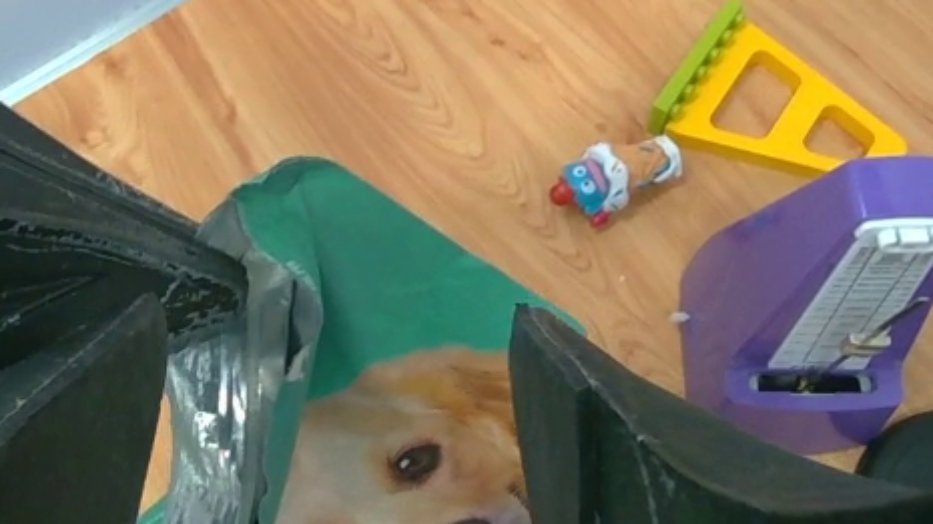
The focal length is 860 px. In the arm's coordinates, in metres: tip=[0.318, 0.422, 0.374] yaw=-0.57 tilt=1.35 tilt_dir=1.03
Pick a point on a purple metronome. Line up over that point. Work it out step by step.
Purple metronome: pixel (817, 278)
Where the gripper would land: (387, 419)
Gap right in the image ≈ 0.156 m
Gap up in the image ≈ 0.080 m
Image right, in the arm's axes = (cos(yaw), sin(yaw)) = (cos(-0.57), sin(-0.57)) = (0.842, -0.540)
Image up, in the arm's axes = (-sin(yaw), cos(yaw)) = (0.540, 0.842)
Move = gap right × image right + gap up × image up = 0.156 × (0.842, -0.540) + 0.080 × (0.540, 0.842) = (0.175, -0.017) m
Target = tip + move = (0.318, 0.422) + (0.175, -0.017) = (0.493, 0.405) m
Length of the move = √(0.175² + (-0.017)²) = 0.176 m
Already lined up (within 0.02 m)? 0.176 ≥ 0.02, so no
